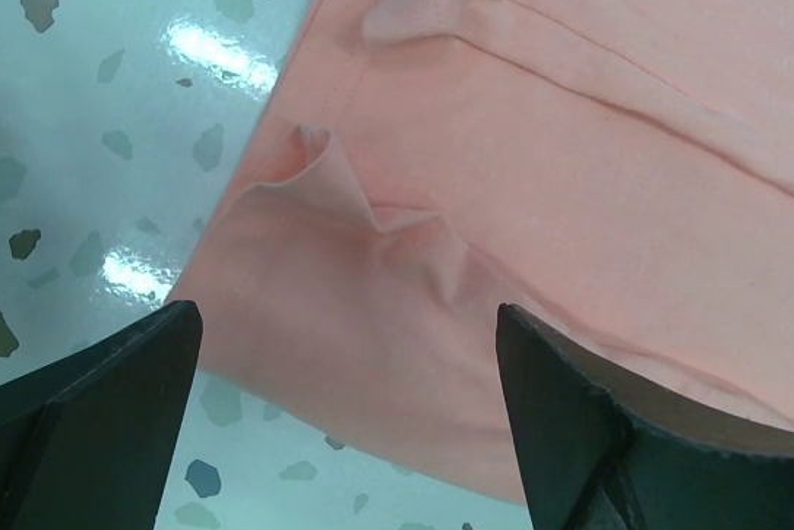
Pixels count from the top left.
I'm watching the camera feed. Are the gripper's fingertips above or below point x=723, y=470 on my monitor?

above

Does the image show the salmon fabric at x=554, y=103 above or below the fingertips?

above

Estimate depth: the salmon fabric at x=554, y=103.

about 21.3 centimetres

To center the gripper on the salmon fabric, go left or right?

right

